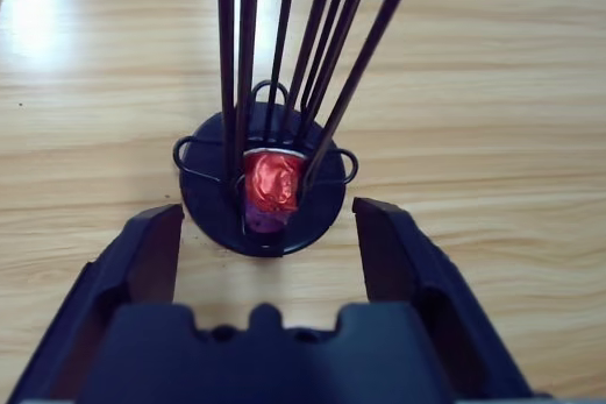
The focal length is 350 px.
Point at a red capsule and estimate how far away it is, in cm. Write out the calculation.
Pixel: (272, 188)
Opposite edges: (244, 191), (298, 191)
Size in the image = 298 - 244 = 54 px
Real size ≈ 2.5 cm
Distance from the camera = focal length · real size / size in the image = 350 · 2.5 / 54 = 16.2 cm
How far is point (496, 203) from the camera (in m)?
0.25
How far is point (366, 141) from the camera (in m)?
0.26
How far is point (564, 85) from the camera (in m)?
0.29
